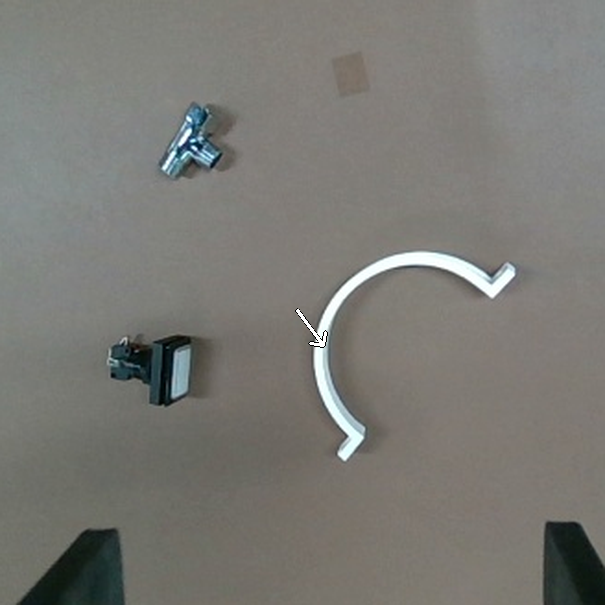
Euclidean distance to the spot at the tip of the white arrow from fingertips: 38.7 cm
